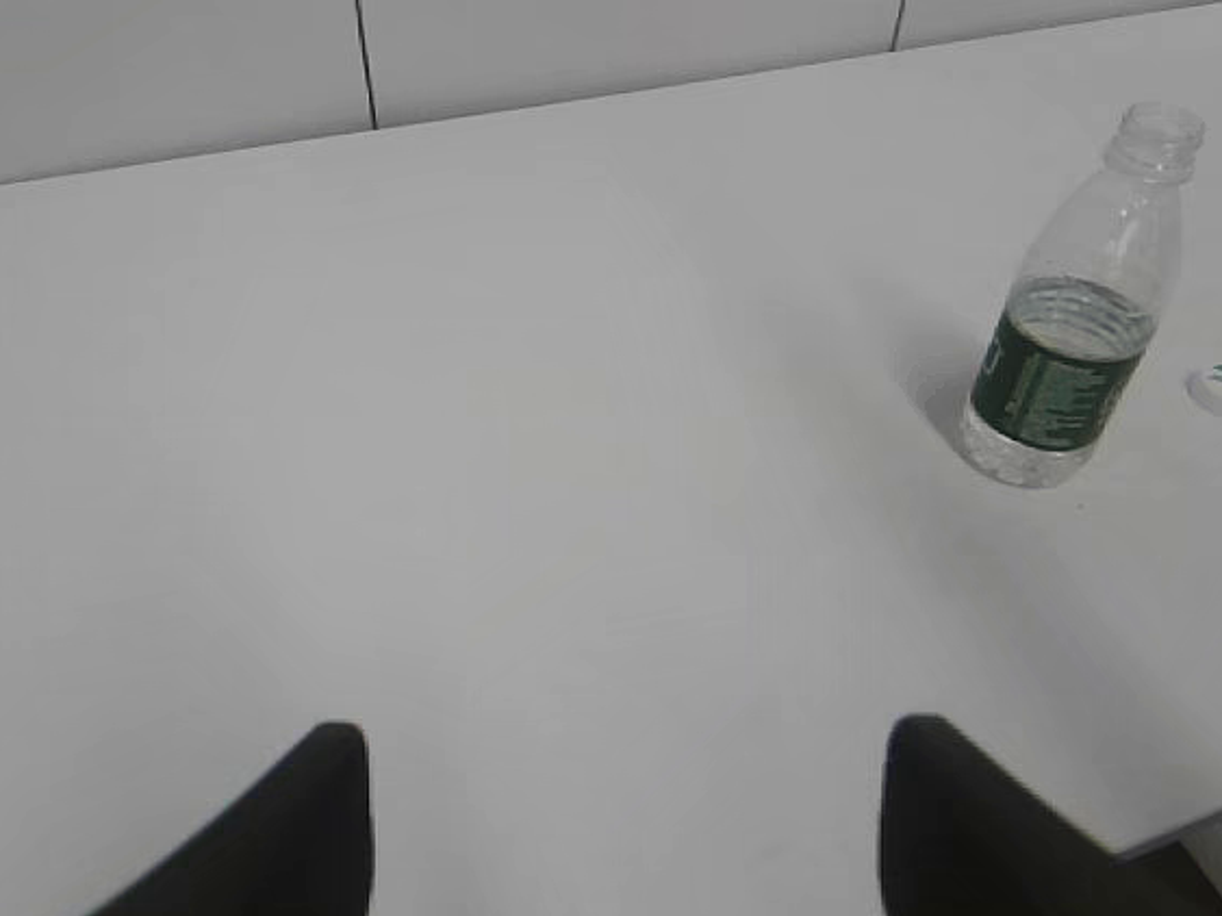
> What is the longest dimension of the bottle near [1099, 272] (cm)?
16.8 cm
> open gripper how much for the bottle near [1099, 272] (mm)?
57 mm
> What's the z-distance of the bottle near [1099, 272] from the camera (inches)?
16.7 in
